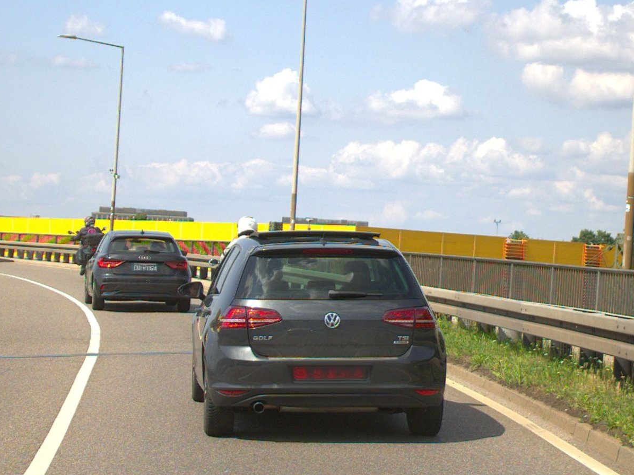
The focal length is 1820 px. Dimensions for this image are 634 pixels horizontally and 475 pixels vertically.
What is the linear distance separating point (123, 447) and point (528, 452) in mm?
2778

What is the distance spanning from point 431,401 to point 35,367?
25.7ft

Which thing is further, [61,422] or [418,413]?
[61,422]

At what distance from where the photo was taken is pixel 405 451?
40.8 ft

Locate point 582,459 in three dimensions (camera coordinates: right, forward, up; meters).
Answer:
(1.76, 12.06, -1.46)

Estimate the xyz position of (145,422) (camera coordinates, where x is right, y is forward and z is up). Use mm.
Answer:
(-1324, 14018, -1423)

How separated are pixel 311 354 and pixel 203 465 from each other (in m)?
1.04

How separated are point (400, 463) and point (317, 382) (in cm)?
83

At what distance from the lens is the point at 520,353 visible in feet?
62.6

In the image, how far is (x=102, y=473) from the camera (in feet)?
36.4

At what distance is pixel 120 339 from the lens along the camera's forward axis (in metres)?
23.8

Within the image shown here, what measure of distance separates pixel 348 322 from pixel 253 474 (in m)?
1.30

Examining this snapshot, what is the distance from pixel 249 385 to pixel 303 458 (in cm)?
61

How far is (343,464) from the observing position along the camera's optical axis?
11.7 metres

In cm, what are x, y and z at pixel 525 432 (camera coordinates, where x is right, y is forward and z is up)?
(156, 1362, -145)

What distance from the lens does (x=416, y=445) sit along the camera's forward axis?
12800 mm

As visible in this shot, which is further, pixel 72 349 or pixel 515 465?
pixel 72 349

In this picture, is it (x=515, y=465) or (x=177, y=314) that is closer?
(x=515, y=465)

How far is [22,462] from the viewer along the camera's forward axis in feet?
38.3

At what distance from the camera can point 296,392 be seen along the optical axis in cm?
1198

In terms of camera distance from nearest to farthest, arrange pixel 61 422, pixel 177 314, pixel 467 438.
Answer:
pixel 467 438 → pixel 61 422 → pixel 177 314

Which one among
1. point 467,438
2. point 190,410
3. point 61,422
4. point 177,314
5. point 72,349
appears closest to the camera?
point 467,438

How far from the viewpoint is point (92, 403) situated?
50.7 feet
